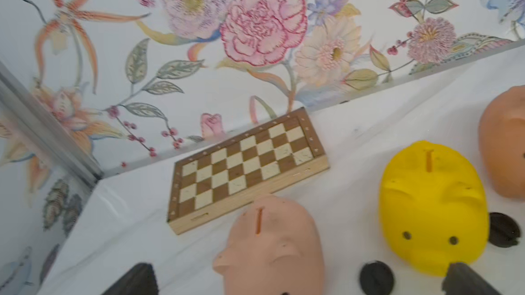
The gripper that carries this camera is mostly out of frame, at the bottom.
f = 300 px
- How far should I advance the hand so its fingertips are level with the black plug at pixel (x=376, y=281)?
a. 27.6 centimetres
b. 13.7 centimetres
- b. 13.7 centimetres
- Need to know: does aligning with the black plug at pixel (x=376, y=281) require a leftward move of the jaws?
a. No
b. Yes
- a. No
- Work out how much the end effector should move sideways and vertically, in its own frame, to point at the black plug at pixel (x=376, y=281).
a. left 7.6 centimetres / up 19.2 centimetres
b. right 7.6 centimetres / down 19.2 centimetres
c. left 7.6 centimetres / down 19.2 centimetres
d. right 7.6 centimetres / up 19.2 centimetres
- b. right 7.6 centimetres / down 19.2 centimetres
